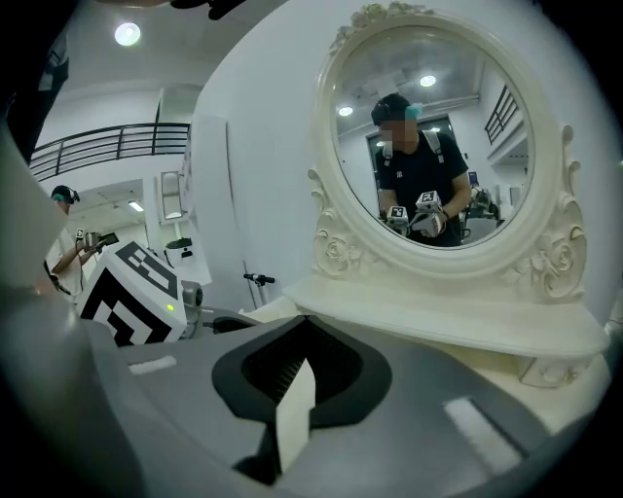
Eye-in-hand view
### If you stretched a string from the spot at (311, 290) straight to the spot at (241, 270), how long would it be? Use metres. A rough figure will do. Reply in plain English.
My estimate is 0.76 meters.

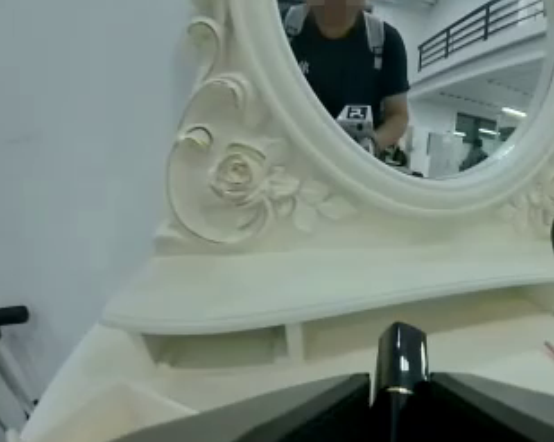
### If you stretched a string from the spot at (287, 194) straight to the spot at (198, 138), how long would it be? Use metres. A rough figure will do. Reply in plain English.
My estimate is 0.12 meters.

